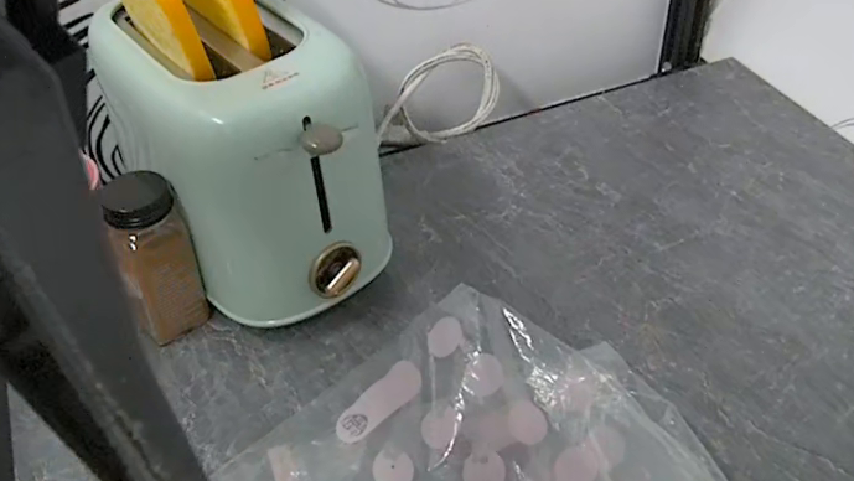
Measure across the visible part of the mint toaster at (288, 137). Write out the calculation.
Actual size: about 13.5 cm
Edge pixels: (162, 174), (373, 113)
Apparent size = sqrt((373 - 162)^2 + (174 - 113)^2) = 220 px
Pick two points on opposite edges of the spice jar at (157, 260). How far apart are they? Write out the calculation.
Actual size: about 10.7 cm
Edge pixels: (128, 172), (182, 334)
Apparent size = sqrt((182 - 128)^2 + (334 - 172)^2) = 171 px
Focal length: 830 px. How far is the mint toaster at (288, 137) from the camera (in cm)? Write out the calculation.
Distance from the camera = focal length * actual size / apparent size = 830 * 13.5 / 220 = 50.9 cm
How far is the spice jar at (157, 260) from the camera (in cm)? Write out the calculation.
Distance from the camera = focal length * actual size / apparent size = 830 * 10.7 / 171 = 51.9 cm
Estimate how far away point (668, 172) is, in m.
0.700
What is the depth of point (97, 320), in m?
0.122
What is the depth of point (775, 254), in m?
0.628
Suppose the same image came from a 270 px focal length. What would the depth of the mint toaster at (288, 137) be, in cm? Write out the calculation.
Distance from the camera = focal length * actual size / apparent size = 270 * 13.5 / 220 = 16.6 cm
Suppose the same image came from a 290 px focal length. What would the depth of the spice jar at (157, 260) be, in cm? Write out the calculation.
Distance from the camera = focal length * actual size / apparent size = 290 * 10.7 / 171 = 18.1 cm
